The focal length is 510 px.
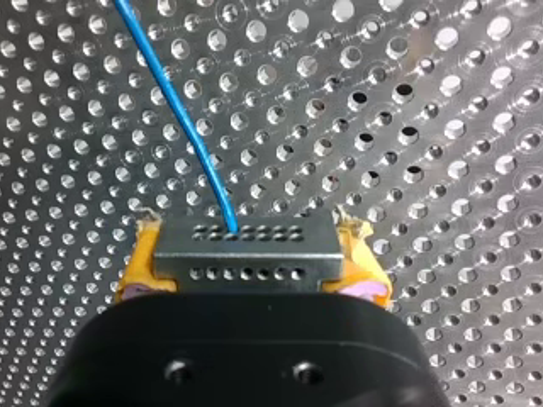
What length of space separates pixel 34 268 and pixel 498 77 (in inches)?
12.38

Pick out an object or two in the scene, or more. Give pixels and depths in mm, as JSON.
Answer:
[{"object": "grey connector", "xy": [245, 250], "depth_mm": 118}]

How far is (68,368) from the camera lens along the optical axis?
75 mm

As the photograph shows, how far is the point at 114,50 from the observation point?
0.847 feet

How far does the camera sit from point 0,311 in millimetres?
394

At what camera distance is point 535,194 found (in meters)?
0.24

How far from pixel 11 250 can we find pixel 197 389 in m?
0.33

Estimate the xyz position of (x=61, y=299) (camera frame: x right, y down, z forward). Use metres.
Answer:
(-0.153, 0.070, 0.365)

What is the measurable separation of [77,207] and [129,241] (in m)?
0.04

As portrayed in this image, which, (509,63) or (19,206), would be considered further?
(19,206)

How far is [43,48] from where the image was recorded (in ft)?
0.88

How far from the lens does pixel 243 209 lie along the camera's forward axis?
28.6 cm

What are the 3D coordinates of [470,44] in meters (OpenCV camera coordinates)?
(0.083, -0.066, 0.218)

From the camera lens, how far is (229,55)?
0.24 m

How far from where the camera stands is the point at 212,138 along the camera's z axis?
26.8 centimetres

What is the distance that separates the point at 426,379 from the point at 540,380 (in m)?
0.26

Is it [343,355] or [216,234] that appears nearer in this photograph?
[343,355]

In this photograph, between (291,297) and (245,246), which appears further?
(245,246)
